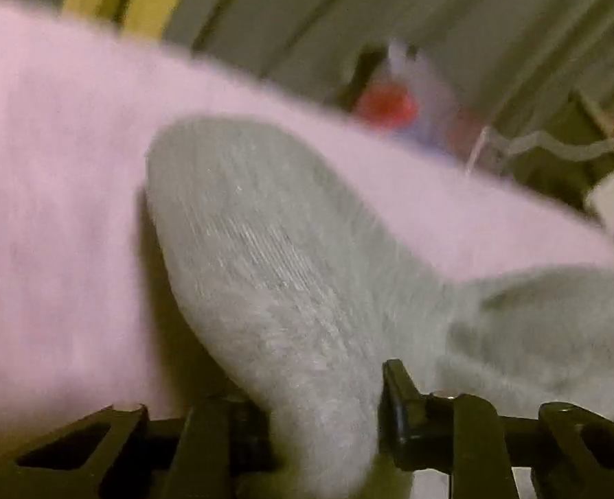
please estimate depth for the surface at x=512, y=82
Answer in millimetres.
Roughly 1177 millimetres.
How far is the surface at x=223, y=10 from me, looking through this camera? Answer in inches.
Roughly 37.0 inches.
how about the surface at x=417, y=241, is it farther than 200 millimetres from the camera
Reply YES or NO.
YES.
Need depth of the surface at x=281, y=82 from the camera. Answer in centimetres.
Roughly 111.9 centimetres.
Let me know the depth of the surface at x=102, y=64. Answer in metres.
Roughly 0.328 metres.
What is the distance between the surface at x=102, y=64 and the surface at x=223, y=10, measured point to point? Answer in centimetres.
Roughly 70.6 centimetres.
